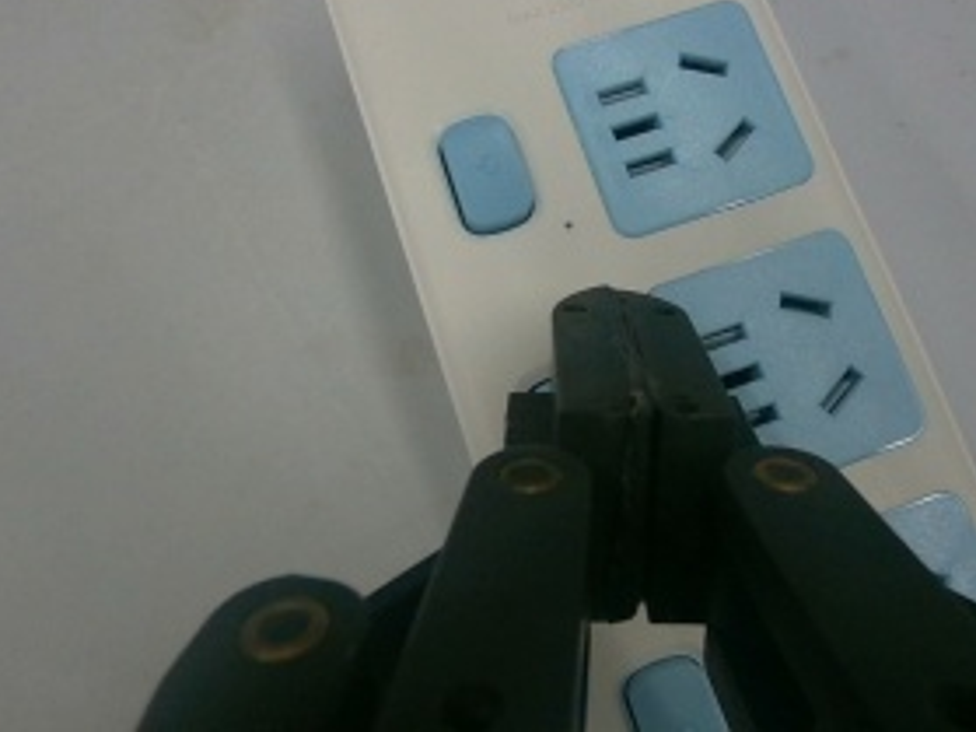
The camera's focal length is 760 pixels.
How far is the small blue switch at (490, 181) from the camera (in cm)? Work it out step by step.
Real size ≈ 1.8 cm
Endpoints: (470, 121), (506, 230)
Apparent size = sqrt((506 - 470)^2 + (230 - 121)^2) = 115 px
Distance from the camera = focal length * real size / apparent size = 760 * 1.8 / 115 = 11.9 cm
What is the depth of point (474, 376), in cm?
11.1
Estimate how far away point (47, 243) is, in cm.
14.2
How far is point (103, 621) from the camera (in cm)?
12.9
